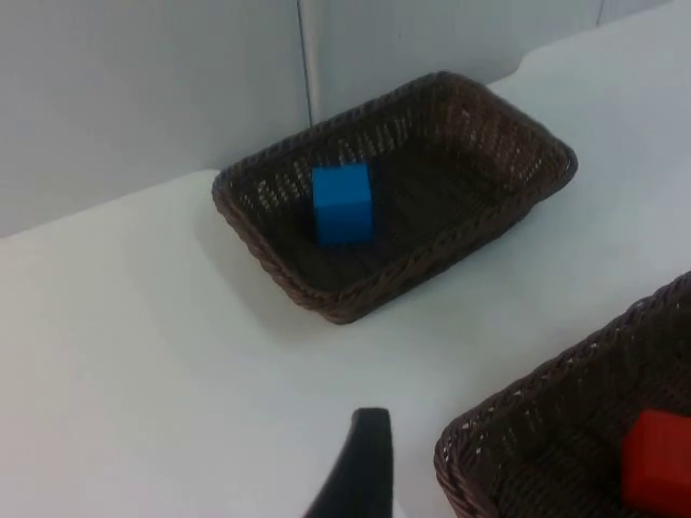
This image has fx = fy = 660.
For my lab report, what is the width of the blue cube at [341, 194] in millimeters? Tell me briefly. 48 mm
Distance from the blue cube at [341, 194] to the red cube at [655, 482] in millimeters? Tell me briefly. Straight line: 320 mm.
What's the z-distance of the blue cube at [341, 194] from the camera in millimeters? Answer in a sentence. The blue cube at [341, 194] sits about 571 mm away.
